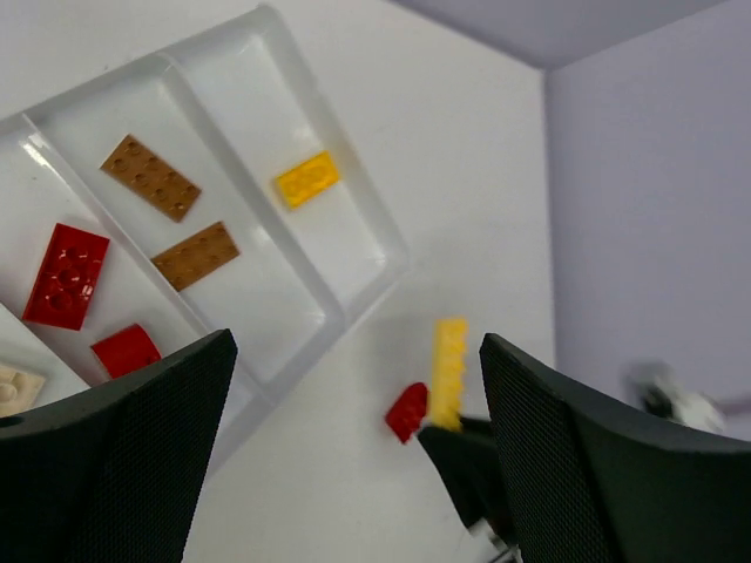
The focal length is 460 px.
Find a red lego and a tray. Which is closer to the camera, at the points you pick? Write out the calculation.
Red lego: at (72, 264), depth ≈ 29.1 cm
Tray: at (228, 104), depth ≈ 37.8 cm
Depths: 29.1 < 37.8
Answer: red lego
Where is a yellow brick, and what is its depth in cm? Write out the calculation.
Location: (317, 175)
Edge pixels: (299, 164), (316, 194)
Size in the image = √((316 − 299)² + (194 − 164)²) = 34 px
Physical size ≈ 3.0 cm
Distance from the camera = focal length × physical size ÷ size in the image = 460 × 3.0 ÷ 34 = 40.6 cm
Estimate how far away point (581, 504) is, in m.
0.08
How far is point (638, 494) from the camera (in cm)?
6.1
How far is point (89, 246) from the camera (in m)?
0.30
